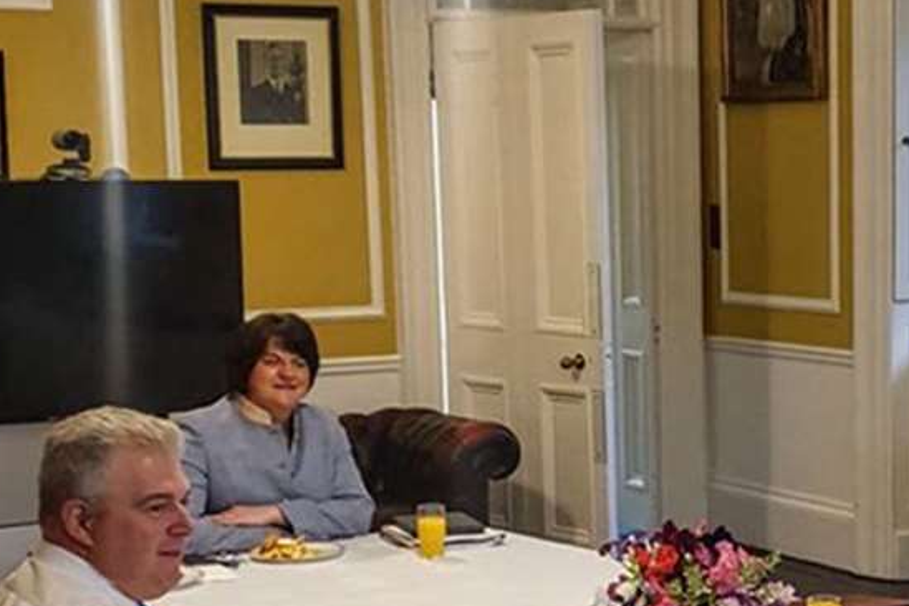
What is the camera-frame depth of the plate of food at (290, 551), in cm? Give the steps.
Edges: (254, 548), (343, 552)
True span across the view ≈ 19.0 cm
Apparent span = √((343 - 254)² + (552 - 548)²) = 89 px
Focal length ≈ 1710 px
Distance = focal length × true span / apparent span = 1710 × 19.0 / 89 = 365.1 cm
